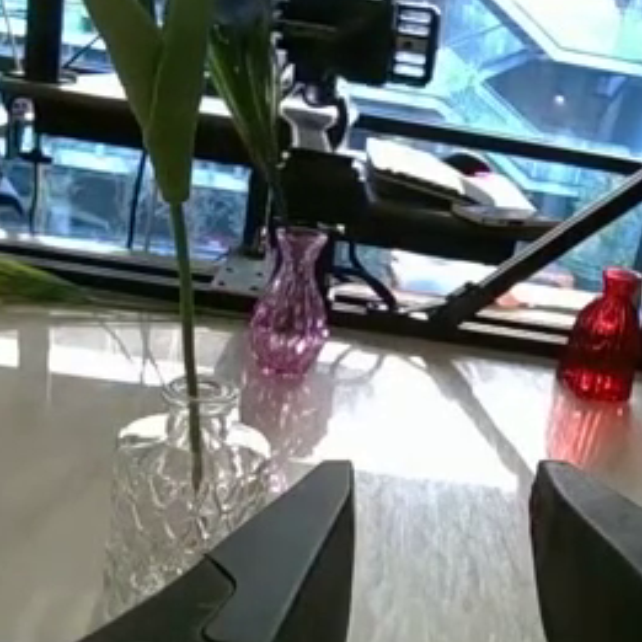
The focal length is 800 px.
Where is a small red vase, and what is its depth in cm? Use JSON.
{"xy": [598, 362], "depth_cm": 71.2}
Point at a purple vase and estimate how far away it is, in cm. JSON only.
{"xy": [293, 311], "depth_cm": 61.8}
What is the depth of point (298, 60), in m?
0.60
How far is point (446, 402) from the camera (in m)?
0.65
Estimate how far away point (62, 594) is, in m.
0.36
